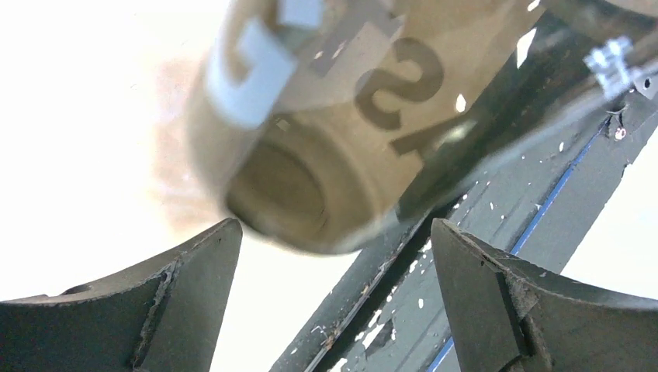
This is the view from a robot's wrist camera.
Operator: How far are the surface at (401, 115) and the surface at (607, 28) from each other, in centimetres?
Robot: 15.2 centimetres
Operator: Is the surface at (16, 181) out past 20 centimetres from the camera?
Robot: No
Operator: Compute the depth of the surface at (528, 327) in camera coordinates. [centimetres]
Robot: 7.5 centimetres
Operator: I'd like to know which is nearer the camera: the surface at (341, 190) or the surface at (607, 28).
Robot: The surface at (341, 190)
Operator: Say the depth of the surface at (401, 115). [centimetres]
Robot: 18.4 centimetres
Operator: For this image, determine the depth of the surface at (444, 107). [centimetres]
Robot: 19.4 centimetres
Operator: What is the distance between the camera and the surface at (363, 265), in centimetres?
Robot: 19.2 centimetres
